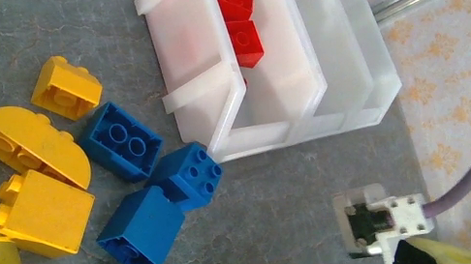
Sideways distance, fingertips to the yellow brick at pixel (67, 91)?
Estimate: 8.0 centimeters left.
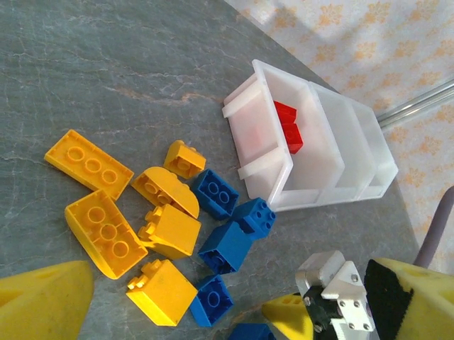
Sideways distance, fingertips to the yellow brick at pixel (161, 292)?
Estimate: 4.9 centimeters left.
